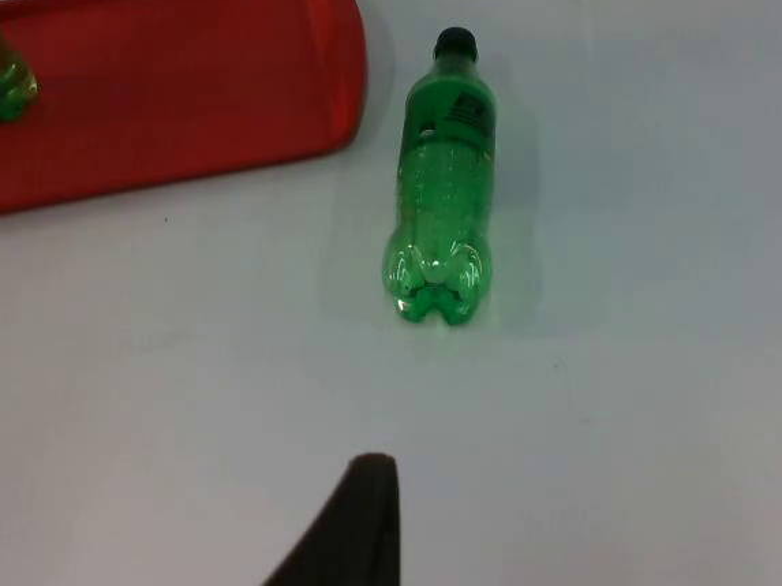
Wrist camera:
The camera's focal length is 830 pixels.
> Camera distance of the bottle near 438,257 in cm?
45 centimetres.
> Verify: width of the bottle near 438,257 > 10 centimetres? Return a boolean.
False
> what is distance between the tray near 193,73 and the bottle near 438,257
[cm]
31 centimetres.
